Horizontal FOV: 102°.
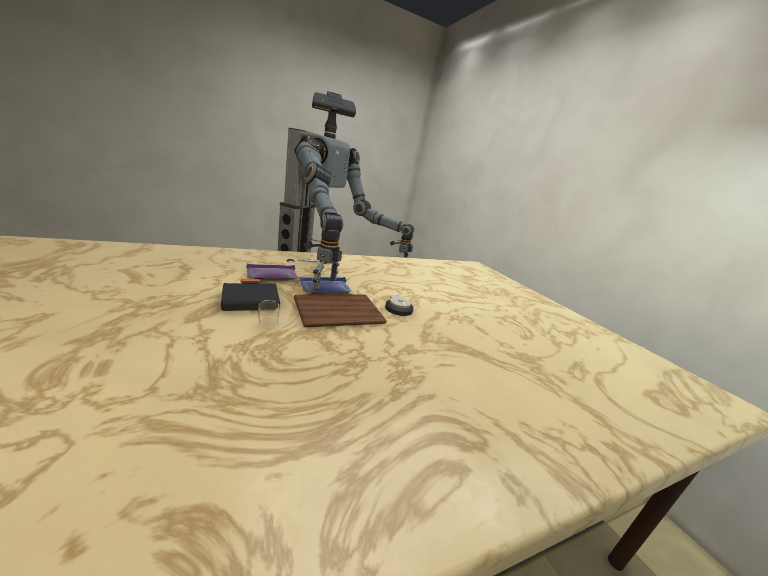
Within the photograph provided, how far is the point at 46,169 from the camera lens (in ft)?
7.574

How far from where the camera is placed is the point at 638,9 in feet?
5.008

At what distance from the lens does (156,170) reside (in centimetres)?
256.0

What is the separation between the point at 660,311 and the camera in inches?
56.63

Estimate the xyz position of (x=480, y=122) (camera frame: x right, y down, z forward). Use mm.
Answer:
(787, -1350, 2526)

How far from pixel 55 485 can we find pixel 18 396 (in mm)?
223

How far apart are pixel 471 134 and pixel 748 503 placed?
104.27 inches

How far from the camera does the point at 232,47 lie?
7.987ft

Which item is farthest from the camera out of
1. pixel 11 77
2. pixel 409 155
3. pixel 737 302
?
pixel 409 155

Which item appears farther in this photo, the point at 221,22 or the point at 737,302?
the point at 221,22

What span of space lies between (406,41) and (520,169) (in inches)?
70.82

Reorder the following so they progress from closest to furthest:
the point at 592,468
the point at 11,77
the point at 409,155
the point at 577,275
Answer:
1. the point at 592,468
2. the point at 577,275
3. the point at 11,77
4. the point at 409,155

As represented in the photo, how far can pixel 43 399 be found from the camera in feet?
1.695

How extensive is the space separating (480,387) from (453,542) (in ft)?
1.242

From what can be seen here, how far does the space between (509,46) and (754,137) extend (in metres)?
1.680

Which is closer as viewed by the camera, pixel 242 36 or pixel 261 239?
pixel 242 36

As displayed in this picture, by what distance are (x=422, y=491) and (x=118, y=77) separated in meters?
3.253

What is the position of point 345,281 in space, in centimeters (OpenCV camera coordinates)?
(-15.3, -2.6, 122.9)

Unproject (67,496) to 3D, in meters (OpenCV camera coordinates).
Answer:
(-0.404, 0.266, 0.395)

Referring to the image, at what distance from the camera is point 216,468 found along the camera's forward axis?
462 millimetres

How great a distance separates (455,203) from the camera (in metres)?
2.812

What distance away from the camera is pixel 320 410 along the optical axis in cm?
60.2

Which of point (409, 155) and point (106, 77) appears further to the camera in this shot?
point (409, 155)
